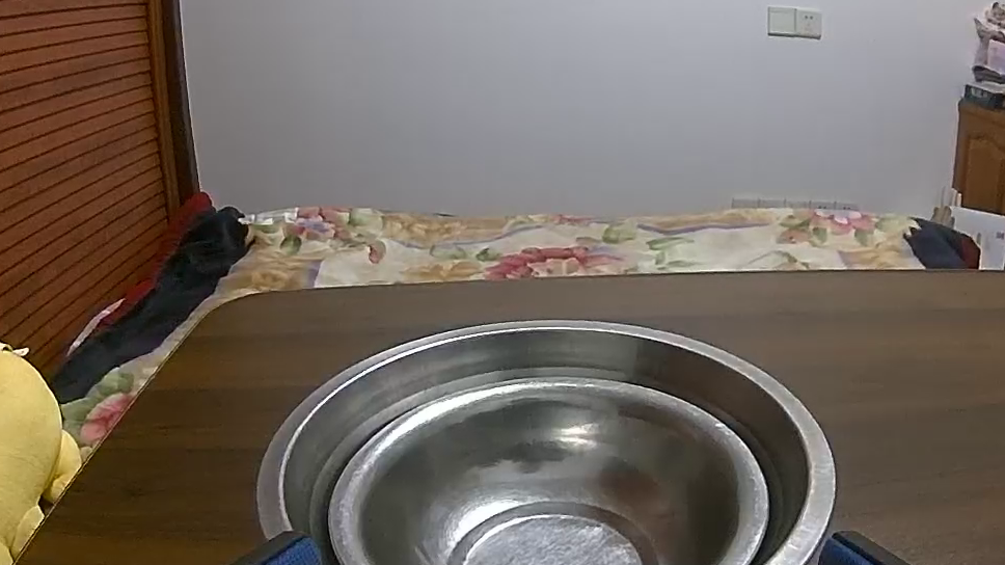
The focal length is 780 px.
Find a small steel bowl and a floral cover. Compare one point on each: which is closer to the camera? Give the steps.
Small steel bowl: at (548, 564), depth: about 26.0 cm
Floral cover: at (568, 243), depth: about 148.7 cm
Depths: 26.0 < 148.7
Answer: small steel bowl
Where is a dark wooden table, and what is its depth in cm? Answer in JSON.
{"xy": [983, 389], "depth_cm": 41.7}
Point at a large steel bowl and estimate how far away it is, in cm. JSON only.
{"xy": [320, 429], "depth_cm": 25.5}
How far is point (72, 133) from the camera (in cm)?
93.7
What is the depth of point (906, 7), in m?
2.082
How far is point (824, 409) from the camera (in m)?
0.402
